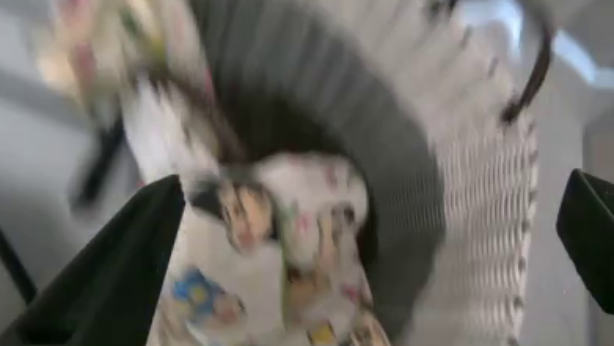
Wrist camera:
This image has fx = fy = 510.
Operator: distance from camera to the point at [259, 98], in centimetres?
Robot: 73.7cm
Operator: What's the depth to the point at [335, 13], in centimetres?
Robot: 59.5cm
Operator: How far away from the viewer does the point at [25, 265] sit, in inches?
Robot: 27.7in
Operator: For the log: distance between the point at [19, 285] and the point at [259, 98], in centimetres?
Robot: 41.3cm
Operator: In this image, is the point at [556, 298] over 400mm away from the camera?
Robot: yes
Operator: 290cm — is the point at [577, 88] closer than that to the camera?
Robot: yes
